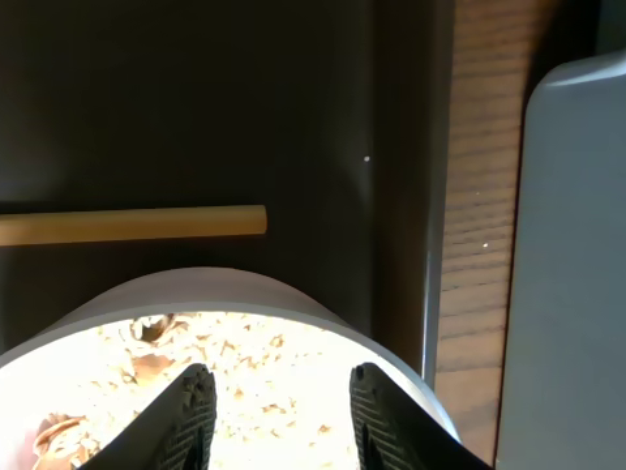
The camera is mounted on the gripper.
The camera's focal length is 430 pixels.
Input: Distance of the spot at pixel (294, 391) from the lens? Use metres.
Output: 0.119m or so.
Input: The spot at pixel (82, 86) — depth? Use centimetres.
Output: Roughly 9.8cm.
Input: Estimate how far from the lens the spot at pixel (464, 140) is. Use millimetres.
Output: Roughly 124mm from the viewpoint.
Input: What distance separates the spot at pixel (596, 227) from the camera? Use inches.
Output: 4.3in from the camera.
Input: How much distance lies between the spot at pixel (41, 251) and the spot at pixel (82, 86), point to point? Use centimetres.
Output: I get 4.4cm.
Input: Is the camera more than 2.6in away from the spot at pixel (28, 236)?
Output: Yes.
